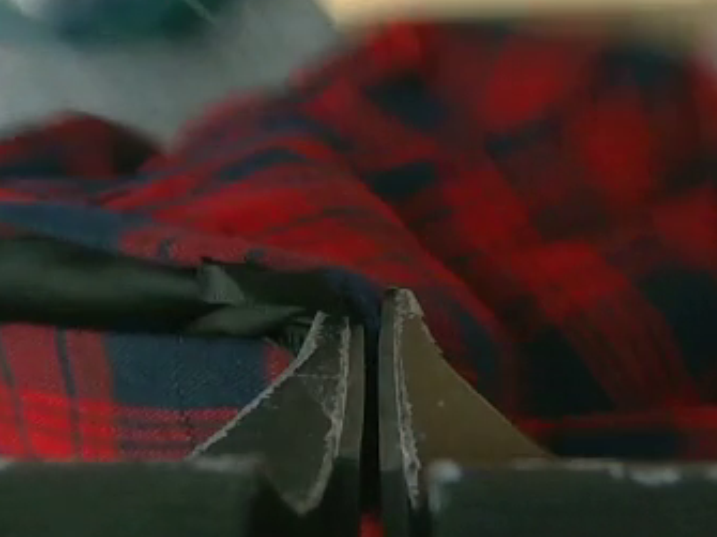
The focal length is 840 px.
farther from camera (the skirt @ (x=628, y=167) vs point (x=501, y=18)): Point (x=501, y=18).
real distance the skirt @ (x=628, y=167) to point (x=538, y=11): 0.100 meters.
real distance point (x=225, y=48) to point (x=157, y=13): 0.046 meters.
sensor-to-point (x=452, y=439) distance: 0.083 meters.
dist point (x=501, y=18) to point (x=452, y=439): 0.368 meters.
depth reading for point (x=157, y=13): 0.503 meters.
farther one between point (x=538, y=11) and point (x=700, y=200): Point (x=538, y=11).
